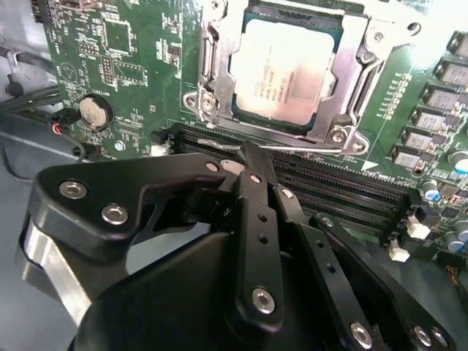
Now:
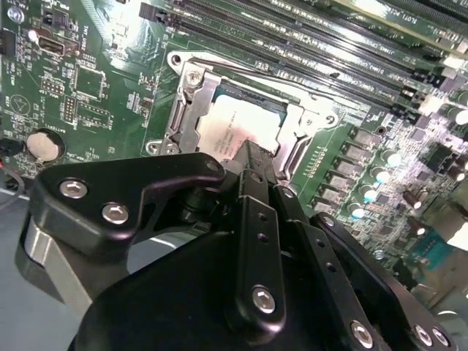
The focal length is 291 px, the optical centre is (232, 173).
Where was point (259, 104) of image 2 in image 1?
[303, 25]
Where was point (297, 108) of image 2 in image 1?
[358, 20]
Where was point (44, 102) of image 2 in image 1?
[86, 66]
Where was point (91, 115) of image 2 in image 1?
[127, 73]
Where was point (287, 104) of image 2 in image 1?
[342, 16]
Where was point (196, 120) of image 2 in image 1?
[227, 59]
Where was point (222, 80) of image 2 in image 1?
[252, 0]
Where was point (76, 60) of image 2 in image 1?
[101, 13]
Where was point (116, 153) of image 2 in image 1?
[157, 111]
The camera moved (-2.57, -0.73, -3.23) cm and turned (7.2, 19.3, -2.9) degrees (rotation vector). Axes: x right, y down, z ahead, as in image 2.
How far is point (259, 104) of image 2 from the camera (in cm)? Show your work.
Match in image 1: (303, 25)
Lens distortion: small
Corrected for the turn = (303, 25) rotated by (-7.2, -19.3, 2.9) degrees = (208, 73)
Shift in x = 208 - 259 = -51 px
Pixels from centre = 208 - 232 = -24 px
Depth = (focal length * move right - pixels from centre * move ahead) / shift = (291 * (-2.57) - (-24) * (-3.23)) / (-51) = (-747.87 - 77.52) / (-51) = -825.39 / (-51) = 16.2 cm
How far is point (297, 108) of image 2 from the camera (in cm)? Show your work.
Match in image 1: (358, 20)
Lens distortion: small
Corrected for the turn = (358, 20) rotated by (-7.2, -19.3, 2.9) degrees = (255, 78)
Shift in x = 255 - 297 = -42 px
Pixels from centre = 255 - 232 = 23 px
Depth = (focal length * move right - pixels from centre * move ahead) / shift = (291 * (-2.57) - 23 * (-3.23)) / (-42) = (-747.87 - (-74.29)) / (-42) = -673.58 / (-42) = 16.0 cm
